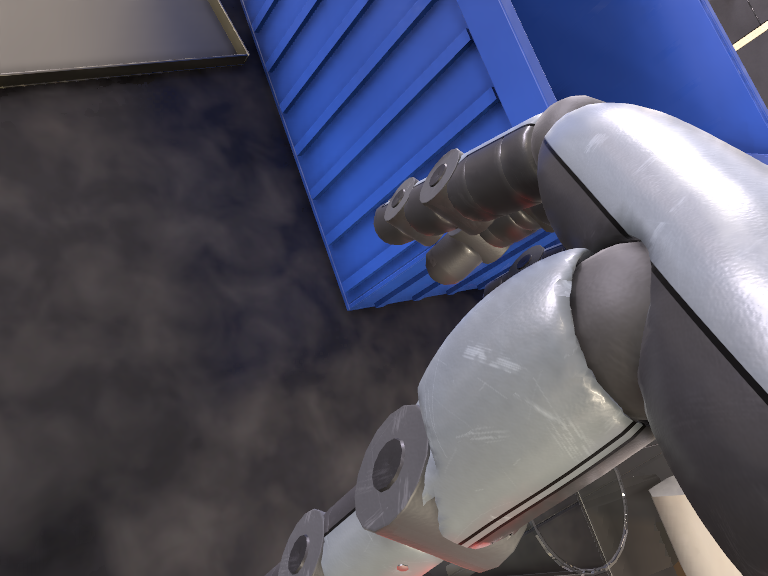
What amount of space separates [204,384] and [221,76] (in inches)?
10.09

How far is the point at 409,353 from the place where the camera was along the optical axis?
1.706 feet

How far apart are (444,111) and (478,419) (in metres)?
0.334

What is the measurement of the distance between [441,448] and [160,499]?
321mm

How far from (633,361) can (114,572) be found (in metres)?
0.346

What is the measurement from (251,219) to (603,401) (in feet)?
1.394

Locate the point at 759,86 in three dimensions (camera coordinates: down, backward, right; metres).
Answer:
(-0.991, -3.187, 1.846)

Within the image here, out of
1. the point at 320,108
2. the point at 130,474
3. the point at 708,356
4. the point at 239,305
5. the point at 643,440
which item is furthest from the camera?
the point at 320,108

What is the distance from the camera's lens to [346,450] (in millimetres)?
453

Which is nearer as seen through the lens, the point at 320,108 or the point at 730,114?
the point at 320,108

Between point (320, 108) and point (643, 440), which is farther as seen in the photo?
point (320, 108)

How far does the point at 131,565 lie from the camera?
13.77 inches

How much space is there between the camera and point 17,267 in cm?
37.6

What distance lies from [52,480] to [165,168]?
0.220 meters

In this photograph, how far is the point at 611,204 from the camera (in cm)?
9.4

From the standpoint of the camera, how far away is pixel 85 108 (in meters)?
0.441

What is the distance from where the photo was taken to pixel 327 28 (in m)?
0.478

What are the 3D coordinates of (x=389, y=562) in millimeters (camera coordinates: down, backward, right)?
(48, -114, 1)

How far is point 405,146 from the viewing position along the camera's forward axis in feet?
1.409

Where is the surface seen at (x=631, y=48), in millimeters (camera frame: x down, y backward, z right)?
(-225, -609, 232)

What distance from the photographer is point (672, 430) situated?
7.1 centimetres

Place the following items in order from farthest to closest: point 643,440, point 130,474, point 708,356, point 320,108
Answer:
point 320,108 > point 130,474 > point 643,440 > point 708,356

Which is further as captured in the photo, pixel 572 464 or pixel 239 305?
pixel 239 305
